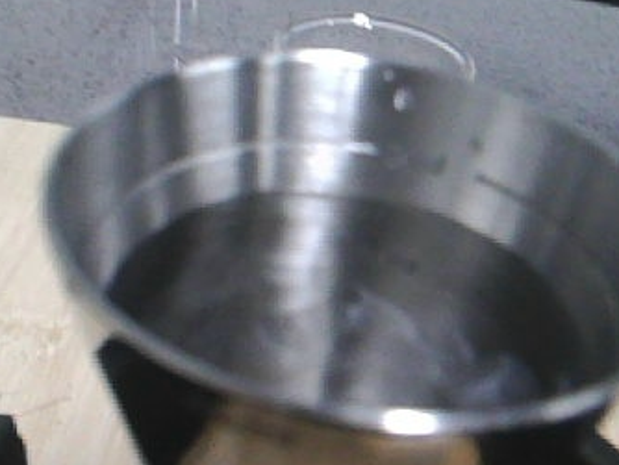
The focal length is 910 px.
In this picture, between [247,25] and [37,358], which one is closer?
[37,358]

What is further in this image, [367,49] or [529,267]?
[367,49]

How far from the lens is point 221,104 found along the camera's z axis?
0.277 feet

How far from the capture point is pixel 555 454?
0.235 ft

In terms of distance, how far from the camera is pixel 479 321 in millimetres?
88

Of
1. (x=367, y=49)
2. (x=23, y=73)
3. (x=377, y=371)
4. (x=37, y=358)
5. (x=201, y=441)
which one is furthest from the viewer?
(x=367, y=49)

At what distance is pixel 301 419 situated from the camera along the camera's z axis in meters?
0.057

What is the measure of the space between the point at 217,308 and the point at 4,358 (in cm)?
13.8

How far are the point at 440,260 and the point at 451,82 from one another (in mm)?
17

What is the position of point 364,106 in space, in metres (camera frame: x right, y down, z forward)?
(0.005, -0.012, 0.087)

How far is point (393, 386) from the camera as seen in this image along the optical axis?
84 mm

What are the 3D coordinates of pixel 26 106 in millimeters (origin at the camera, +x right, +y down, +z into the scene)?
(-106, -47, 342)

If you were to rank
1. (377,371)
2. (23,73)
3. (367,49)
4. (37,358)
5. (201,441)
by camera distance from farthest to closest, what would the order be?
1. (367,49)
2. (23,73)
3. (37,358)
4. (377,371)
5. (201,441)

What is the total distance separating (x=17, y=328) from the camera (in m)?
0.216

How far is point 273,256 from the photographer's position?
0.089m

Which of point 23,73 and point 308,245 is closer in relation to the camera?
point 308,245

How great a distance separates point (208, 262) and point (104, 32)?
0.342 metres

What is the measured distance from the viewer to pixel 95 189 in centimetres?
7.7

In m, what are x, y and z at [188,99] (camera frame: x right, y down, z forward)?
(-0.011, -0.012, 0.083)

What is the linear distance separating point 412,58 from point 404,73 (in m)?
0.344

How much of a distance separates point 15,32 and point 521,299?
0.352m

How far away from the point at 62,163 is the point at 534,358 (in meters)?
0.045

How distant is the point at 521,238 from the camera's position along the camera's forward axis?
0.089 meters
